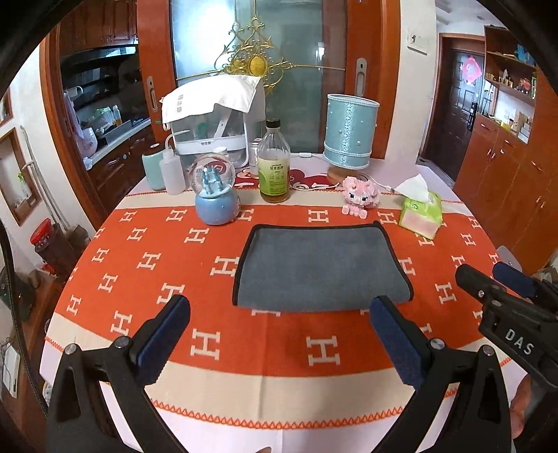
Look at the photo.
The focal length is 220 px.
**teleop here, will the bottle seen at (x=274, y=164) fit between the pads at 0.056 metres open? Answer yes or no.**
no

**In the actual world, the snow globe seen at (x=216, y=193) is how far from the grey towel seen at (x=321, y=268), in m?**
Somewhere around 0.254 metres.

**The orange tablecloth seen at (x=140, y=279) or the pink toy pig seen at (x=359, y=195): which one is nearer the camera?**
The orange tablecloth is closer to the camera.

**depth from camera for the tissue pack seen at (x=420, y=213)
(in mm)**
Depth: 400 millimetres.

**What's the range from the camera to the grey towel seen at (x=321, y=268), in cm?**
36.3 centimetres or so.

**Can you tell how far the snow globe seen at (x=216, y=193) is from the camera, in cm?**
42.4 centimetres or so.

